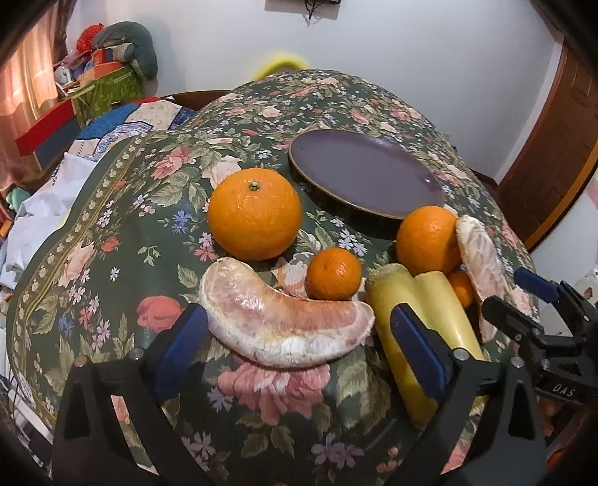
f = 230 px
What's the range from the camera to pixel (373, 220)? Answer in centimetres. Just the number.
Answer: 21.6
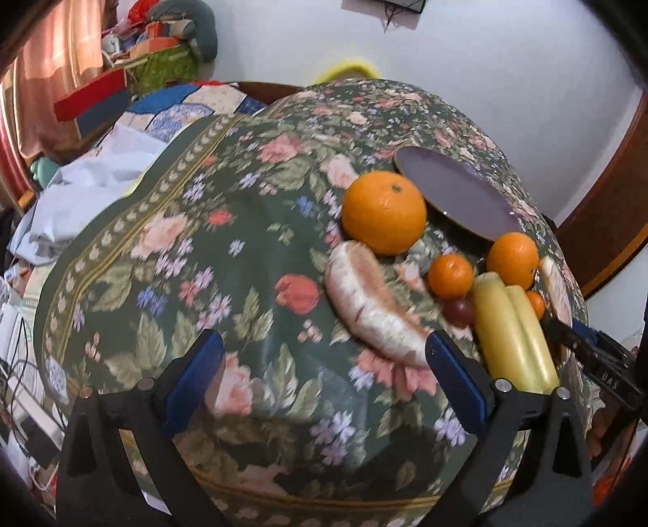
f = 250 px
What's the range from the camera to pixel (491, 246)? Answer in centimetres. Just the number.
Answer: 24.7
